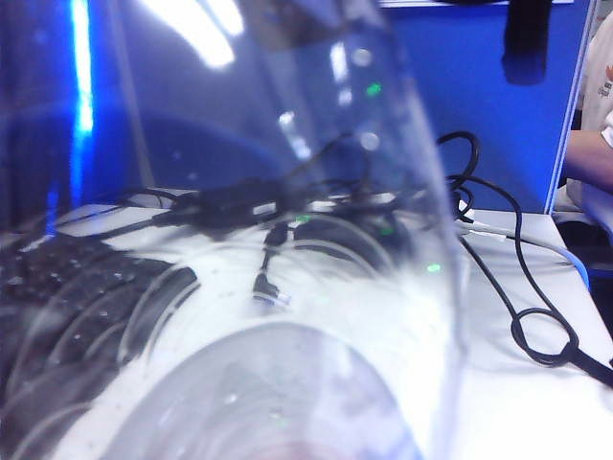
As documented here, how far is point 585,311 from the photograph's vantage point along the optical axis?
34.8 cm

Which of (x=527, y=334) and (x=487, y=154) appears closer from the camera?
(x=527, y=334)

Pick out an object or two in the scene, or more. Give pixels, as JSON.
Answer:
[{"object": "magnified bottle wall", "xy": [287, 317]}]

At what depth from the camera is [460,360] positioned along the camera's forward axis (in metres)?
0.306

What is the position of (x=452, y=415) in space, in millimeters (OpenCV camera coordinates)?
(84, 112, 266)

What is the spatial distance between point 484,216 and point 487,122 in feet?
0.335

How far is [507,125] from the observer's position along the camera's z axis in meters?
0.464

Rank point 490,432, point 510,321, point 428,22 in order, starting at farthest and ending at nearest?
point 428,22, point 510,321, point 490,432

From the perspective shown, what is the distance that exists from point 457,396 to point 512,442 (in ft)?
0.130

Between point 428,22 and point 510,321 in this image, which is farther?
point 428,22

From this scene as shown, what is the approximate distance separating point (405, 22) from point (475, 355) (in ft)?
1.126

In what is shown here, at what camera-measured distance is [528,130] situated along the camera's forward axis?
18.10 inches

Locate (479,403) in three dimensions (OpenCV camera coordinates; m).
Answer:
(0.104, 0.109, 0.276)

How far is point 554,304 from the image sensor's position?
35.6 cm

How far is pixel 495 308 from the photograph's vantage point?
35.6 cm

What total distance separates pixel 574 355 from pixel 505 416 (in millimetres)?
75

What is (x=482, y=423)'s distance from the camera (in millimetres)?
263

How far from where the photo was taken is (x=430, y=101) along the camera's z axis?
1.588 feet
